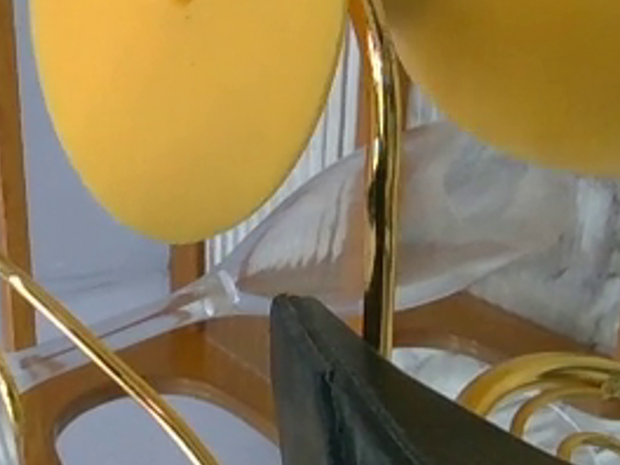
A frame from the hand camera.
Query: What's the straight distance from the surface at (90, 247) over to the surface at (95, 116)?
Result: About 592 mm.
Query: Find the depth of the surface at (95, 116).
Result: About 150 mm.
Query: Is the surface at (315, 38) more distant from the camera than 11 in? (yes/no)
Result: No.
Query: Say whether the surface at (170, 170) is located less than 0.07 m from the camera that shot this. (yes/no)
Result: No.
